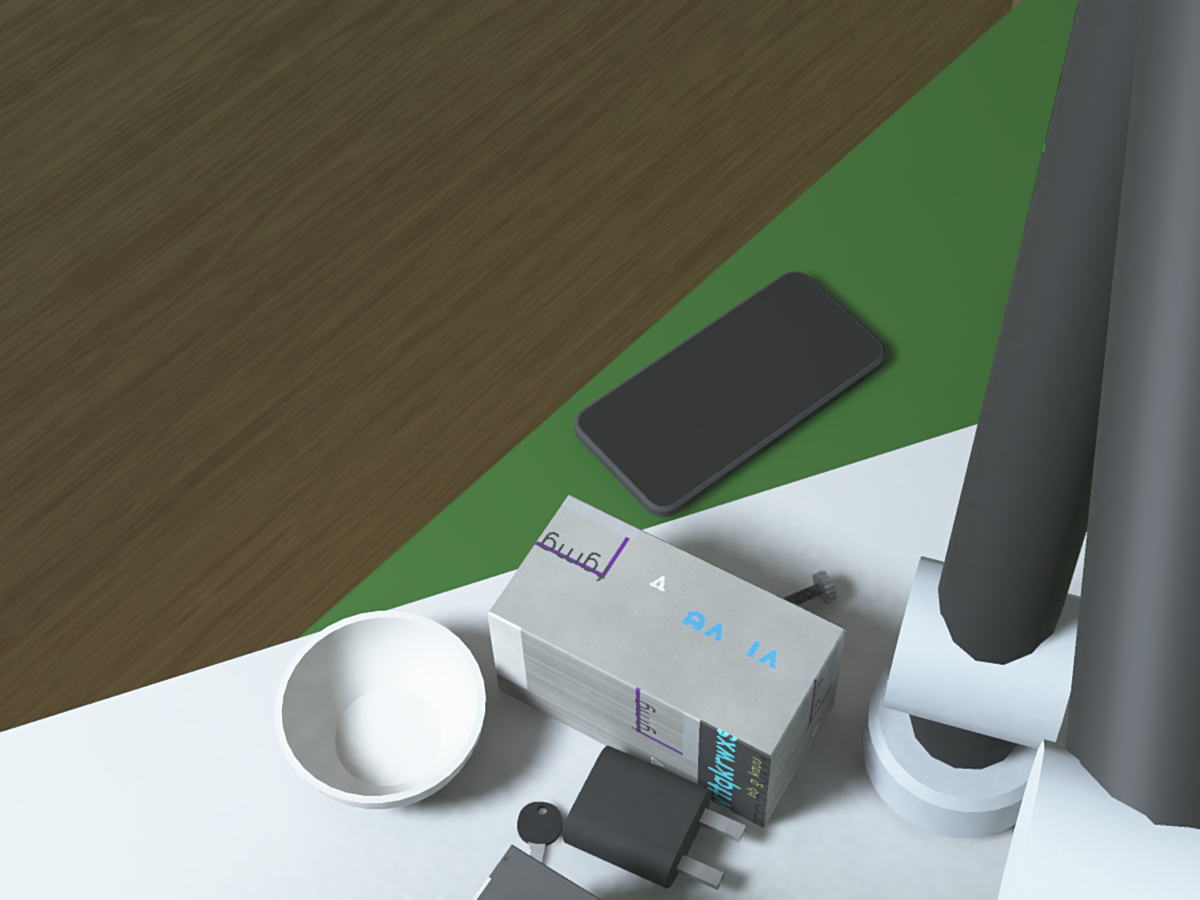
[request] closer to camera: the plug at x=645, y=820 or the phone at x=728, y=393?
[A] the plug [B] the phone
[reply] [A]
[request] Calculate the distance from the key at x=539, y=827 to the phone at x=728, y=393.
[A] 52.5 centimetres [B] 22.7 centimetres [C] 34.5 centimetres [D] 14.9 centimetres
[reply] [B]
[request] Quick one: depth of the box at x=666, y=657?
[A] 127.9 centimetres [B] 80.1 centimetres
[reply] [B]
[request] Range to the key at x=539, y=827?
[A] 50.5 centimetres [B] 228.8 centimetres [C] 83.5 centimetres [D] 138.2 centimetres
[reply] [C]
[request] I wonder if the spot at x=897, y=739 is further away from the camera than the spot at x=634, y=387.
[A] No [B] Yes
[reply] [A]
